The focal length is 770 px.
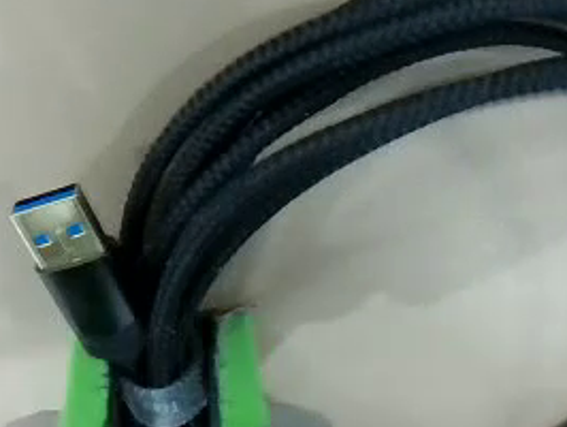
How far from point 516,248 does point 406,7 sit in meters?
0.061

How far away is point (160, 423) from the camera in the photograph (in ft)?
0.460

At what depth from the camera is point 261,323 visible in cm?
15.7

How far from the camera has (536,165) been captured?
146mm

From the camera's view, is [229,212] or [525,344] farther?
[525,344]

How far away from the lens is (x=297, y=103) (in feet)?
0.416

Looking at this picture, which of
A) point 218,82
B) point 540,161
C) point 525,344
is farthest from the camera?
point 525,344

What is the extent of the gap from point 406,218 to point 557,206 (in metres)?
0.033

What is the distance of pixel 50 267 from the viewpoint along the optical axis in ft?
0.394

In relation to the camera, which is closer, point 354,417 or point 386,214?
point 386,214

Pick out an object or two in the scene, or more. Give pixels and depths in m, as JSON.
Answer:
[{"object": "blue-tongued USB plug", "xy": [58, 223], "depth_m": 0.117}]

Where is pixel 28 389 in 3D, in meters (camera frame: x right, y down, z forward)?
(-0.055, 0.039, 0.160)

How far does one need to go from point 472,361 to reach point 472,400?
0.042 feet

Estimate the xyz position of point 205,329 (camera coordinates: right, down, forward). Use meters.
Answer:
(-0.015, 0.023, 0.149)

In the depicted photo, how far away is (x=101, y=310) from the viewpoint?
0.126m

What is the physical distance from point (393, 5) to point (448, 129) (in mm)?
30

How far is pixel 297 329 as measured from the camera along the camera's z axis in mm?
159

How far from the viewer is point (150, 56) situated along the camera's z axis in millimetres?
125
